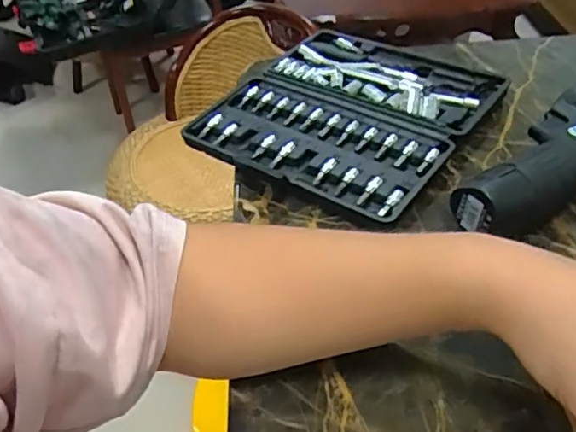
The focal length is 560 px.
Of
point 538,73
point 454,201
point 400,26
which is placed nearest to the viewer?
point 454,201

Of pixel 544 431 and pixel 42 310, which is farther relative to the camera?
pixel 544 431

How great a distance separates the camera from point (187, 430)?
1048mm

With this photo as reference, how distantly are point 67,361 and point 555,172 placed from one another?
359 mm

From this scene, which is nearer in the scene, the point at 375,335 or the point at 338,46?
the point at 375,335

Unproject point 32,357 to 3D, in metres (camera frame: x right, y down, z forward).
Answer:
(-0.107, 0.059, 0.228)

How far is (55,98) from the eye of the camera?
6.831 ft

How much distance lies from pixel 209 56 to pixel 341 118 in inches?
36.19

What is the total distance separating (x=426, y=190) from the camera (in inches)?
18.65

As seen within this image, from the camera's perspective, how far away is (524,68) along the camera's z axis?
2.043 ft

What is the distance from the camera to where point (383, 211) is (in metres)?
0.444

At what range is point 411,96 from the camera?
21.83 inches

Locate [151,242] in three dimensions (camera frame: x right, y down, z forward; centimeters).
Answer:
(-7.8, 1.5, 31.5)

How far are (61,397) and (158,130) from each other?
45.69 inches

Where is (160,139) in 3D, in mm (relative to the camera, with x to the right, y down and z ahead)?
(-314, -188, 1354)

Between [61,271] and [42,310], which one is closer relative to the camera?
[42,310]

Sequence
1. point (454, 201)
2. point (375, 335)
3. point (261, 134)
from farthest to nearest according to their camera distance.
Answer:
point (261, 134) > point (454, 201) > point (375, 335)

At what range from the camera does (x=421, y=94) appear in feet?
1.831

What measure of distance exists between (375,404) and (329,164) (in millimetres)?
219

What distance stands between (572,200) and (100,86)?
200.7cm

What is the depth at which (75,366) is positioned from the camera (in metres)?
0.241

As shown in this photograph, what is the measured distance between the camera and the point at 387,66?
609mm
